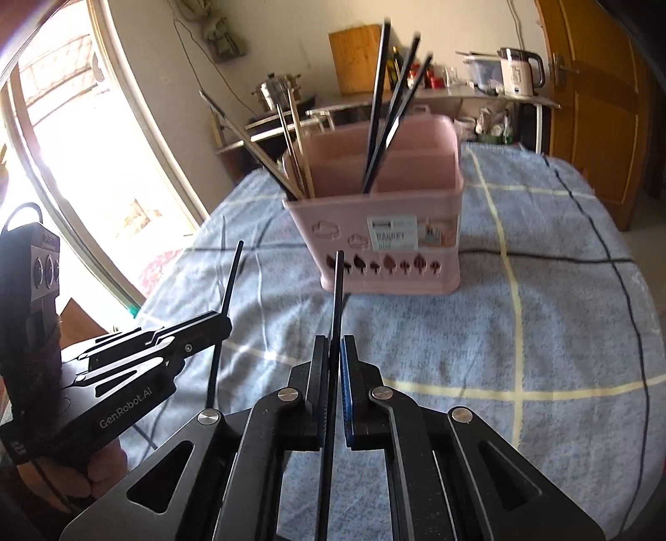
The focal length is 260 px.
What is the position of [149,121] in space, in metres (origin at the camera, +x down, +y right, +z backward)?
(-0.842, -0.972, -0.906)

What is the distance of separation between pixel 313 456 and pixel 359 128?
29.5cm

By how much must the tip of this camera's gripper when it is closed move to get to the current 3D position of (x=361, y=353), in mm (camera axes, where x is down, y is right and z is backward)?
(27, 25, -85)

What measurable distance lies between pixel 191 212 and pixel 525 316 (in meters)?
1.62

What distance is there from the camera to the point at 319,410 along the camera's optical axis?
2.94 inches

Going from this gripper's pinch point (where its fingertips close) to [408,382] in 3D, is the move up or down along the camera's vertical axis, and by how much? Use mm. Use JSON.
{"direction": "down", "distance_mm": 45}

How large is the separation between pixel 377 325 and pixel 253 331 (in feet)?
0.43

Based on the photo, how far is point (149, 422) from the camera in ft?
0.69

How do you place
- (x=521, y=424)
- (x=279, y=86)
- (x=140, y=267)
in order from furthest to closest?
(x=140, y=267) → (x=279, y=86) → (x=521, y=424)

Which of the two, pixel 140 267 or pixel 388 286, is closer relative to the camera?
pixel 388 286

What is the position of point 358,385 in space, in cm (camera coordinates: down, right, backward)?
(3.6, 0.9, -8.2)

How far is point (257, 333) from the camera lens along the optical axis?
0.26m

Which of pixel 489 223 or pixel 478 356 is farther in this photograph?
pixel 489 223

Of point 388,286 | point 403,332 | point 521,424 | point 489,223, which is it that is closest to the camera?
point 521,424

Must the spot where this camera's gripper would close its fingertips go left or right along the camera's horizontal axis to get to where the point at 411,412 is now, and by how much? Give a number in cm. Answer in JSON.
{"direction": "right", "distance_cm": 2.3}

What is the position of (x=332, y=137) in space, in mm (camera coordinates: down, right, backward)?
(-145, 1, -233)

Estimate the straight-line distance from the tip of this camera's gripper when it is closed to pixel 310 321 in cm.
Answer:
12.3

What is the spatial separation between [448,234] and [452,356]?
0.320ft

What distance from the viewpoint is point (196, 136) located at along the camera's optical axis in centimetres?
116.4

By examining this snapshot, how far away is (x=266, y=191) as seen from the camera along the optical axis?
512mm

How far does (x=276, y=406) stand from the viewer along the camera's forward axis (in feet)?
0.24

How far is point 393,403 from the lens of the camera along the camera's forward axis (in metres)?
0.07

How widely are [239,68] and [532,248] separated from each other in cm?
193.4

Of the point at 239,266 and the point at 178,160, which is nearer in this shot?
the point at 239,266

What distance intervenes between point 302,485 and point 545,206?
1.401 feet

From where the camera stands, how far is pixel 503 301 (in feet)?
0.64

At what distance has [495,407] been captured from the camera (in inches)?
5.65
